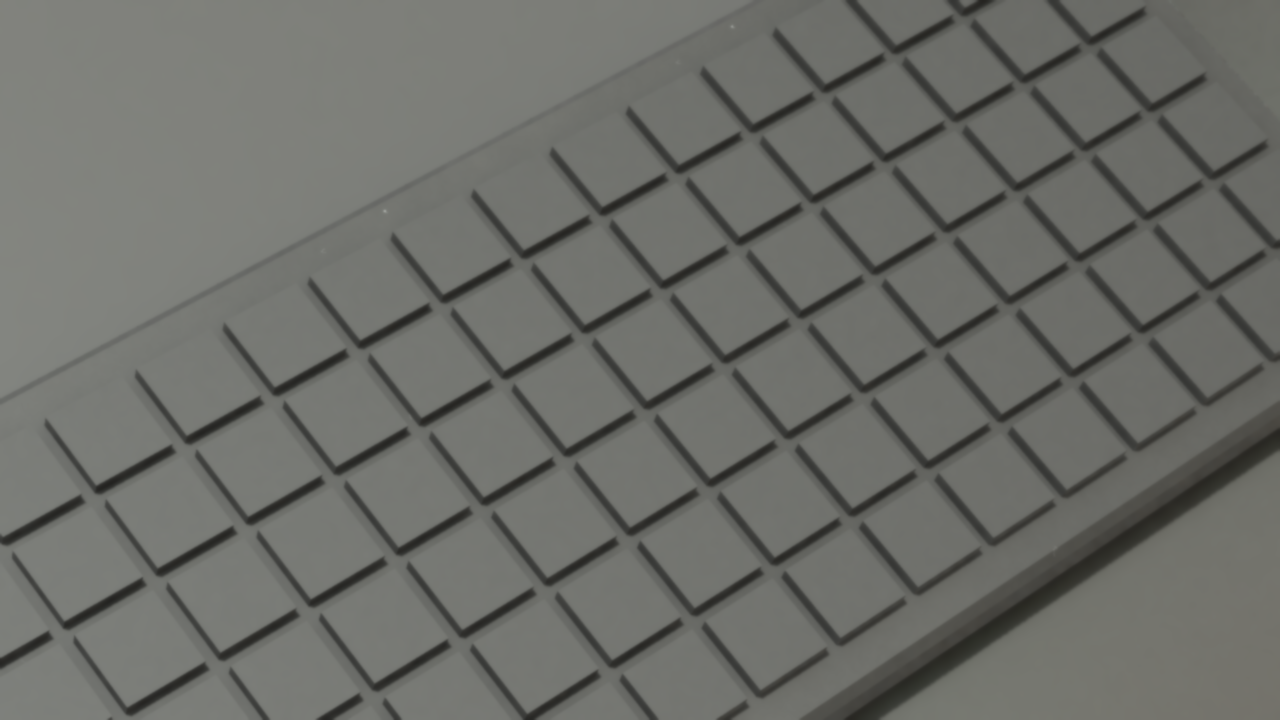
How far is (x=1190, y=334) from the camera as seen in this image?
65.1cm

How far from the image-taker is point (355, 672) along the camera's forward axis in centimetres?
58.0

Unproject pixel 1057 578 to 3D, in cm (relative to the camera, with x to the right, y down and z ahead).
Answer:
(7.9, 4.1, 63.6)

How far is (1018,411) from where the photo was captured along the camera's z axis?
637mm

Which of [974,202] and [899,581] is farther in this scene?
[974,202]

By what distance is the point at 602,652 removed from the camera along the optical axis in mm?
590

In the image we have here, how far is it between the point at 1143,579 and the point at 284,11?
0.202 metres

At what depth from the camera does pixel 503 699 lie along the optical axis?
0.583m

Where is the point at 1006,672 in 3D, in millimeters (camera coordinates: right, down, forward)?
(68, 58, 623)

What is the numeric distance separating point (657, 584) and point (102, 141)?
0.140 metres

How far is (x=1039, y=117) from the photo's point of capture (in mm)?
670

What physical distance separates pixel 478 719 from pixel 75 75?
15.9cm

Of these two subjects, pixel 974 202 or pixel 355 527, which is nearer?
pixel 355 527

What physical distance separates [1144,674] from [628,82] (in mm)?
152

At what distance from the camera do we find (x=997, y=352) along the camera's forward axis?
0.639m

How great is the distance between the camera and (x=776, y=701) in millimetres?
594

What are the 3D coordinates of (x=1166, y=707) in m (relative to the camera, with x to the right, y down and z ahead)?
(0.098, 0.065, 0.627)

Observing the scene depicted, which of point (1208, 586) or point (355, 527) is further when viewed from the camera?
point (1208, 586)

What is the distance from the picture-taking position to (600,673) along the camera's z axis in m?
0.590

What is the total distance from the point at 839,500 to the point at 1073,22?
0.421 ft

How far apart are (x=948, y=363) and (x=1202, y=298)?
2.26 inches
